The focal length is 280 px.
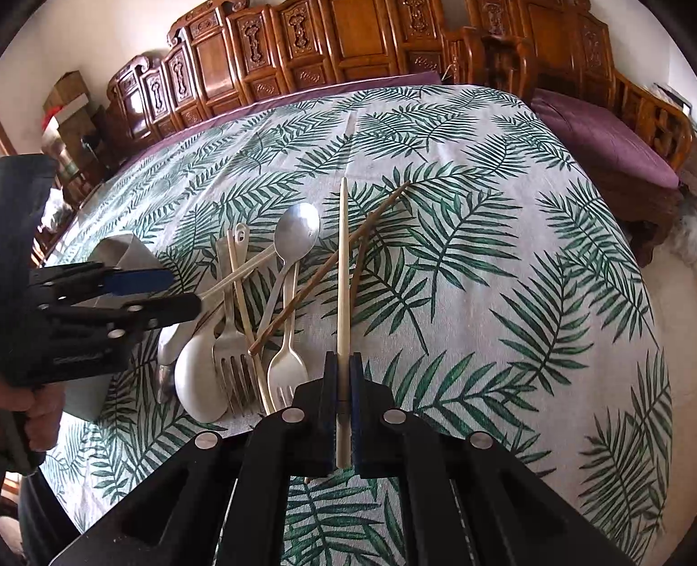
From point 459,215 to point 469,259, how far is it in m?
0.05

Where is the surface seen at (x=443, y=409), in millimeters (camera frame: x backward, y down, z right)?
(-138, 71, 54)

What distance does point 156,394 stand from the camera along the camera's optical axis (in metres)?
0.17

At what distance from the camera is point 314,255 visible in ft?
0.73

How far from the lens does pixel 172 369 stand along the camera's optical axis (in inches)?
6.96

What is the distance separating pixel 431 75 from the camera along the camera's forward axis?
2.615 feet

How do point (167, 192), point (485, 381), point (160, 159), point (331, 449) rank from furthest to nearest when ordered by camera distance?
point (160, 159)
point (167, 192)
point (485, 381)
point (331, 449)

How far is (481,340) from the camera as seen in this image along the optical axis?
15.6cm

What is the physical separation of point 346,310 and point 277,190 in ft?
0.71

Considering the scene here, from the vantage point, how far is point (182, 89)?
1.02 metres

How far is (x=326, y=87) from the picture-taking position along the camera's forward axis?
91.5 centimetres

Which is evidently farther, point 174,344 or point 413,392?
point 174,344

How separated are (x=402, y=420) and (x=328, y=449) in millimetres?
24

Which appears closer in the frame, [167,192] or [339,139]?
[339,139]

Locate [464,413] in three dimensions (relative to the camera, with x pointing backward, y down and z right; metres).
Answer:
(-0.134, 0.073, 0.066)

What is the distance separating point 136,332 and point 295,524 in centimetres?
13.8

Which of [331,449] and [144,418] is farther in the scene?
[144,418]

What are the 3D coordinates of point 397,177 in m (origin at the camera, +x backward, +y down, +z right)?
(-0.267, -0.108, 0.050)

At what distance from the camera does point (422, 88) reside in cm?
41.9

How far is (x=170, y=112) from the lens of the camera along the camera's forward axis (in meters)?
1.12

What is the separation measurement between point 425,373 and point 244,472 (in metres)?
0.12

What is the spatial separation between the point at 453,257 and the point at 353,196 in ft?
0.38

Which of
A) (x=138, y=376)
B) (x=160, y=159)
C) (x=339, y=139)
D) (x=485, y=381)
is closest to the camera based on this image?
(x=485, y=381)
